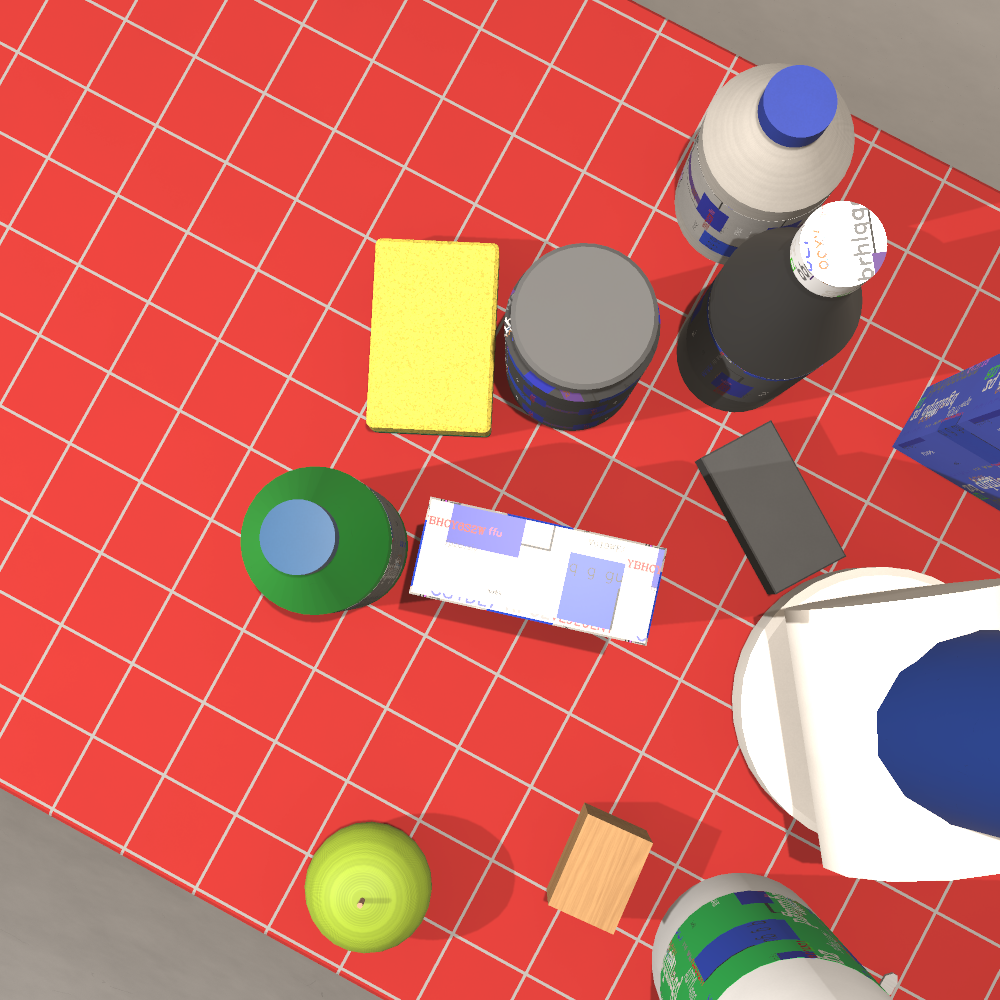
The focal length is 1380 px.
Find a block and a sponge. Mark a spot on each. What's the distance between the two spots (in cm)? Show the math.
Block: pixel (598, 868), depth ≈ 65.6 cm
Sponge: pixel (433, 338), depth ≈ 67.8 cm
Gap across the image ≈ 26.7 cm
Depth gap = 67.8 − 65.6 = 2.2 cm
Total distance = √(gap across the image² + depth gap²) = √(26.7² + 2.2²) = 26.8 cm
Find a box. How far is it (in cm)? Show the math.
Pixel: (770, 508)
Edges: (733, 441), (807, 576)
Span in the image = √((807 − 733)² + (576 − 441)²) = 154 px
Real span ≈ 7.5 cm
Depth = focal length × real span / span in the image = 1380 × 7.5 / 154 = 67.2 cm
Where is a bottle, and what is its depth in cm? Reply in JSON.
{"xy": [763, 157], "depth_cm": 58.1}
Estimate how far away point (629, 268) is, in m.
0.565
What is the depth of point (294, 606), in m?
0.586
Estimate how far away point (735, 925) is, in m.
0.597
